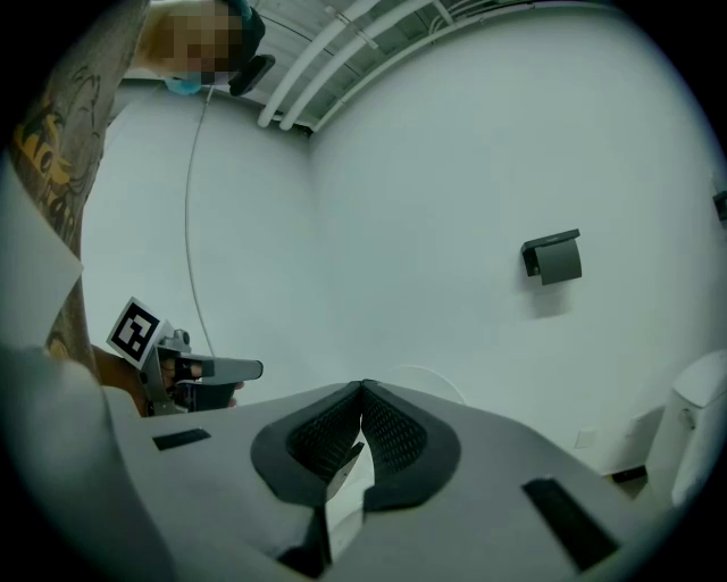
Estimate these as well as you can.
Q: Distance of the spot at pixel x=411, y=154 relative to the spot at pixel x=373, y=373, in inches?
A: 44.8 in.
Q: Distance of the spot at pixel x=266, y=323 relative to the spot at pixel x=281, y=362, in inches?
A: 9.4 in.
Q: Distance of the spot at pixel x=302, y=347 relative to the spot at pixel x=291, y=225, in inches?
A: 32.8 in.
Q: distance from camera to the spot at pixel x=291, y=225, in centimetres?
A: 112.7 cm.
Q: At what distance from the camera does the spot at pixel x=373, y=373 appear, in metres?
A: 0.905 m.
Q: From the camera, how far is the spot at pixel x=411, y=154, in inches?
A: 26.1 in.
